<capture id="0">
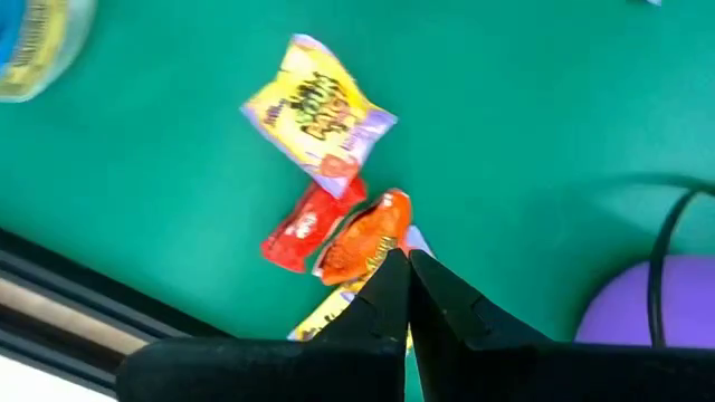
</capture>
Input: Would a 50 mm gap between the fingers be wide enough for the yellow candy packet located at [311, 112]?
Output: nope
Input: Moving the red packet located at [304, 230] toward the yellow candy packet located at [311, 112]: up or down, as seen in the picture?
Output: up
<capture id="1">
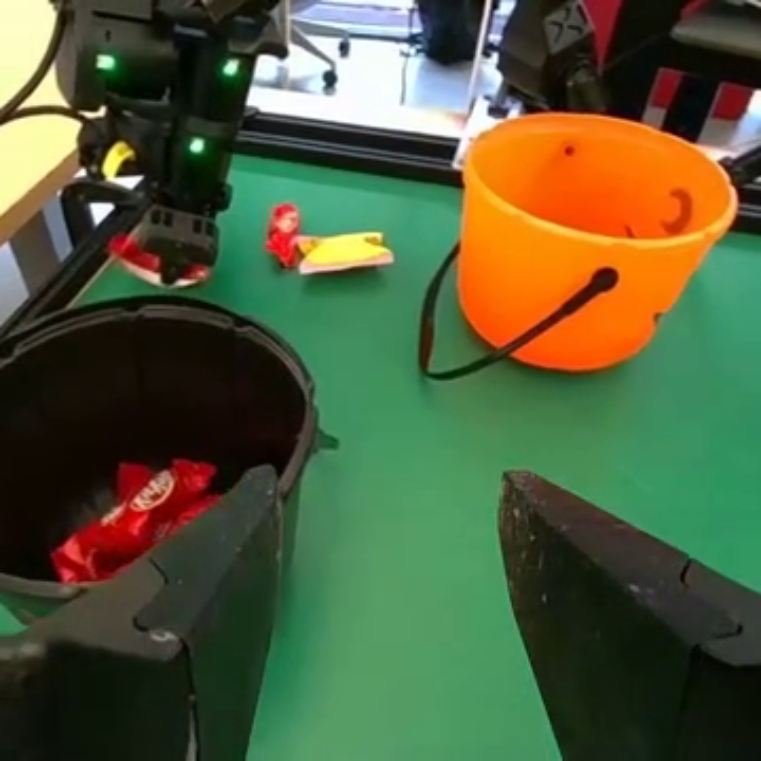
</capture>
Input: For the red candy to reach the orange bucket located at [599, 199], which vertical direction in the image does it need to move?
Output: up
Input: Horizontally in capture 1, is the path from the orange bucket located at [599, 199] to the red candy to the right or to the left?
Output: left
